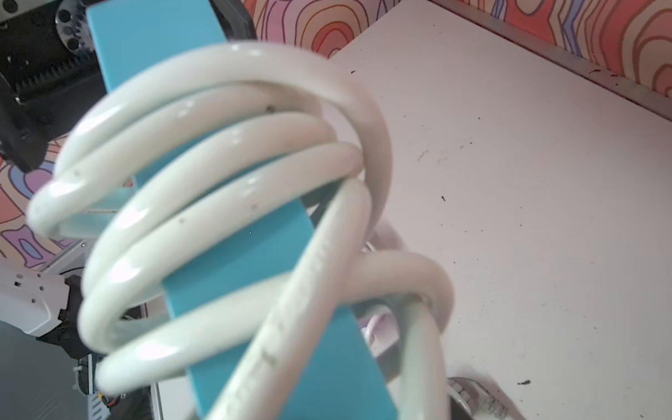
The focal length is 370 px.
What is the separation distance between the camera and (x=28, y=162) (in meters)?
0.14

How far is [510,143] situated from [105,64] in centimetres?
51.1

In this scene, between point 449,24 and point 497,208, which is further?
point 449,24

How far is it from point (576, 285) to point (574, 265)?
2.1 centimetres

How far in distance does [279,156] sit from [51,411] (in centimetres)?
74.2

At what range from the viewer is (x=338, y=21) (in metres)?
0.75

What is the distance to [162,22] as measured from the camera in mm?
99

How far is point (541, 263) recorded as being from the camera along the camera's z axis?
0.44m

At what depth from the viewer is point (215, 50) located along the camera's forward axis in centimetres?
7.5

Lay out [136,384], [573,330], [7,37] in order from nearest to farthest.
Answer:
1. [136,384]
2. [7,37]
3. [573,330]

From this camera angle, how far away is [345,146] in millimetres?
80

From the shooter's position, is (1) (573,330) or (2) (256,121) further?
(1) (573,330)

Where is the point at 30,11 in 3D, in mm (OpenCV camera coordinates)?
(-140, -85, 149)

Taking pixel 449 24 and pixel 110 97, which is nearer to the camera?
pixel 110 97

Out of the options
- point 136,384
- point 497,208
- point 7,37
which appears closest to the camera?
point 136,384

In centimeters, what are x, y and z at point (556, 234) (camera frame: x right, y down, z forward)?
(23.5, 2.4, 44.6)

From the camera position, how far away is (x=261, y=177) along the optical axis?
0.228 feet

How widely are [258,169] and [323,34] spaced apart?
2.483 feet

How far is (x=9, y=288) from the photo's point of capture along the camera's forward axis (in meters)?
0.39

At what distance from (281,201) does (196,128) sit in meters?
0.02

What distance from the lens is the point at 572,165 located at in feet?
1.56

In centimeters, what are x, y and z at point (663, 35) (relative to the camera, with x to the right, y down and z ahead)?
(35.8, -18.2, 46.4)

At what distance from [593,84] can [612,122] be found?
0.06 metres
